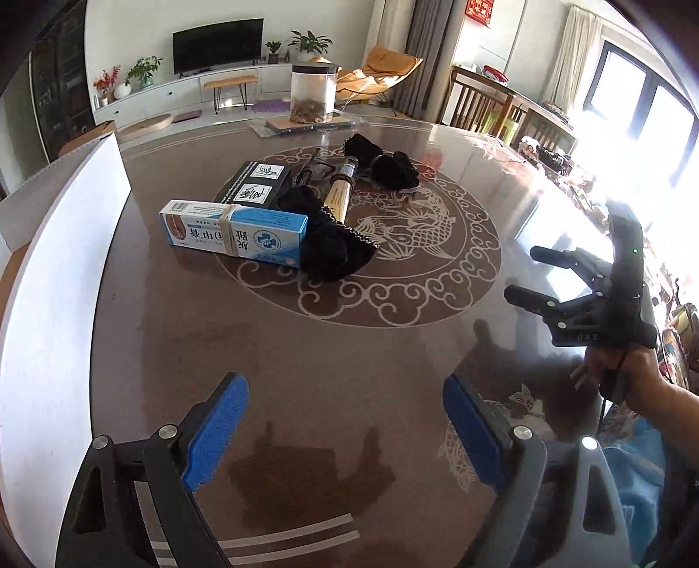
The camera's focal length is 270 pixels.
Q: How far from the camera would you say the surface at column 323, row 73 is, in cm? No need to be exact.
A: 34 cm
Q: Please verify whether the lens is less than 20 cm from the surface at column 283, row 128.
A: no
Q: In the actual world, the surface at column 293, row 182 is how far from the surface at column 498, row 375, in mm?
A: 309 mm
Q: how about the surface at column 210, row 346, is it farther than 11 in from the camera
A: no
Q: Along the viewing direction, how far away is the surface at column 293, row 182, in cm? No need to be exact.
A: 31 cm
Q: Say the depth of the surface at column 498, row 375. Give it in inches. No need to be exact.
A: 8 in
